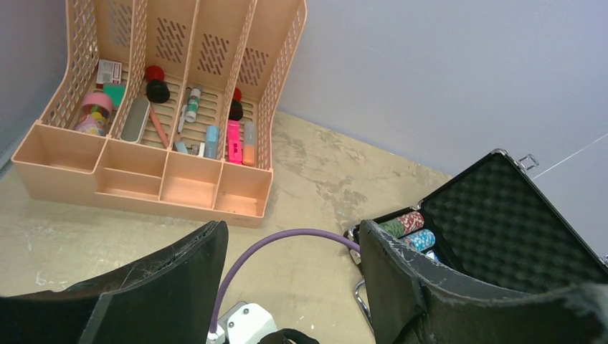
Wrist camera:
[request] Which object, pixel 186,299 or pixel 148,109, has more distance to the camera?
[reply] pixel 148,109
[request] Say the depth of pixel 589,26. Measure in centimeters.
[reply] 56.9 cm
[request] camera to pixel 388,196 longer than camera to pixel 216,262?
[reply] yes
